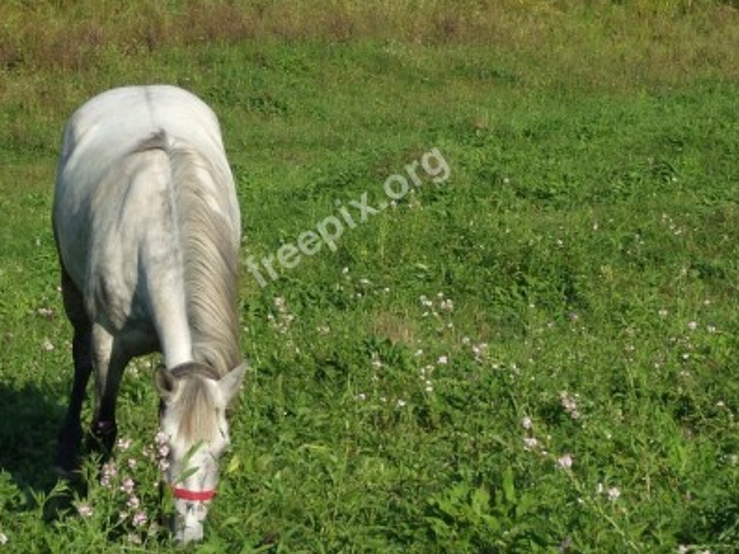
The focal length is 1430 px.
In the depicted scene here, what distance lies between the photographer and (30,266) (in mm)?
12940

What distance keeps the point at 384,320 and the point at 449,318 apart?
0.63 metres

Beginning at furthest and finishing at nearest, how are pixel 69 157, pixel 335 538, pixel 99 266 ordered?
pixel 69 157
pixel 99 266
pixel 335 538

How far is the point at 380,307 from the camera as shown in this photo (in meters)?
10.9

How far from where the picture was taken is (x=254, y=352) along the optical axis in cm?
948

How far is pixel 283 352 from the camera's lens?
9.30 meters

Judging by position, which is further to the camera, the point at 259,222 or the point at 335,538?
the point at 259,222

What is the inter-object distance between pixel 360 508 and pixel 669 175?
8.75 m

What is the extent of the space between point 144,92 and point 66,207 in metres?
1.18

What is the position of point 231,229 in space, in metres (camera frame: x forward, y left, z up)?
(7.65, 0.73, 0.25)

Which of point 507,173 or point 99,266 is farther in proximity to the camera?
point 507,173

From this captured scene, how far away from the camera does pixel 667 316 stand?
991 cm

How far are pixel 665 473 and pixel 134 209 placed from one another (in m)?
3.03

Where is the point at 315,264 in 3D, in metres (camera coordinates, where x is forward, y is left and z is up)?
(12.18, 0.46, 0.10)

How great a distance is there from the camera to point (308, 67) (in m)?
20.4

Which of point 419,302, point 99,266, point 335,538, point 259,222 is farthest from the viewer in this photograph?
point 259,222

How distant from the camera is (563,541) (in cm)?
575

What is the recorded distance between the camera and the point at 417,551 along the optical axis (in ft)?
19.6

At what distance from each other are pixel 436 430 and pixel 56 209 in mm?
2903

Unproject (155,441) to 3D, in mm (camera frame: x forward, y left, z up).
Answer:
(6247, 933, -718)

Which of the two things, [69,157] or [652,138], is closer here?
[69,157]

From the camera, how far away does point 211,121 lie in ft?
30.9

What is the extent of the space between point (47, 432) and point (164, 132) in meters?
2.11
